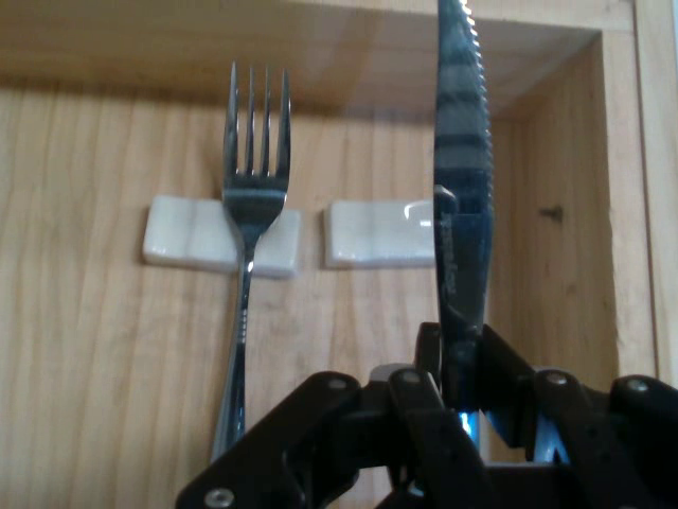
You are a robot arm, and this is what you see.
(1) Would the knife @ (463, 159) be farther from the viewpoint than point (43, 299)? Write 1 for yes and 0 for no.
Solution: 0
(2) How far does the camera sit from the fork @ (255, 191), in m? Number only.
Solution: 0.312
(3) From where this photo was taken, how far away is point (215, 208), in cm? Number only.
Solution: 31.5
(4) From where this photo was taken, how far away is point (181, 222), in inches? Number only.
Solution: 12.3
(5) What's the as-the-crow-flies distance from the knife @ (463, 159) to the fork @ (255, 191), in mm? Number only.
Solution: 165
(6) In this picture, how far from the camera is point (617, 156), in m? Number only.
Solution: 0.258
